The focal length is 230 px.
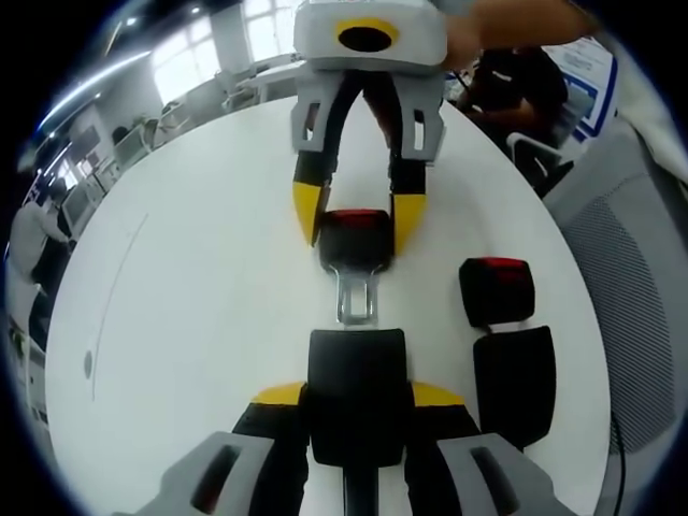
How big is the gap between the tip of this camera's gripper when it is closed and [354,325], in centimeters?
3.8

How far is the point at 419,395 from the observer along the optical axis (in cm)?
8.7

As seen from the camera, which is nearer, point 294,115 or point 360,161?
point 294,115

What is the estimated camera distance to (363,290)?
0.156m

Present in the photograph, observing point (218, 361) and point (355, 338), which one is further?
point (218, 361)

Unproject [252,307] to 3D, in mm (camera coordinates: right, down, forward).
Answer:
(-72, 25, 152)

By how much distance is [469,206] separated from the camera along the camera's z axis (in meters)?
0.195

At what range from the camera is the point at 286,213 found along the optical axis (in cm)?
19.8

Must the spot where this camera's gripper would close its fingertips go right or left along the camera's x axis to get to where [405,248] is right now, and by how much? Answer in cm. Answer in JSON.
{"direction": "right", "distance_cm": 3.7}

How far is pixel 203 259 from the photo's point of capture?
177 mm

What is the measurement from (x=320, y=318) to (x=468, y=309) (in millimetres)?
98

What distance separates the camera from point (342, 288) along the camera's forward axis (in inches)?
6.01

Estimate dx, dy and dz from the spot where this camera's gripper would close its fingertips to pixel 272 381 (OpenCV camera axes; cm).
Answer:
(-5.4, 0.9, 1.0)

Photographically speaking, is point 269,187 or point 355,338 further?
point 269,187

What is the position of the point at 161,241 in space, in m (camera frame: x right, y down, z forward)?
(-0.225, -0.038, 0.198)

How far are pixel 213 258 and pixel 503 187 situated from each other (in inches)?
12.48

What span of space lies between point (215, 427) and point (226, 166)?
31.2 centimetres

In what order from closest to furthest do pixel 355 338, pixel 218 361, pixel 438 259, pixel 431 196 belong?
pixel 355 338, pixel 218 361, pixel 438 259, pixel 431 196

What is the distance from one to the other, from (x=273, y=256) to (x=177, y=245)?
0.126m

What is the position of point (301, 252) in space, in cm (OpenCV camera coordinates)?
(-4.0, -1.7, 17.5)

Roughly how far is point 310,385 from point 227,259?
0.440 feet

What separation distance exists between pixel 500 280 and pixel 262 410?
14.4 centimetres

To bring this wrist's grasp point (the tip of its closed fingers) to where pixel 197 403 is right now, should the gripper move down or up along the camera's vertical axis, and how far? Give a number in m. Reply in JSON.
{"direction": "down", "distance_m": 0.034}

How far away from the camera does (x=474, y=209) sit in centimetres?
19.4

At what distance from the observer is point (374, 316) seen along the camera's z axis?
14.6 cm

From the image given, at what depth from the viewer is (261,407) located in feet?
0.248

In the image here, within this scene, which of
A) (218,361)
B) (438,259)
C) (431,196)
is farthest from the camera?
(431,196)
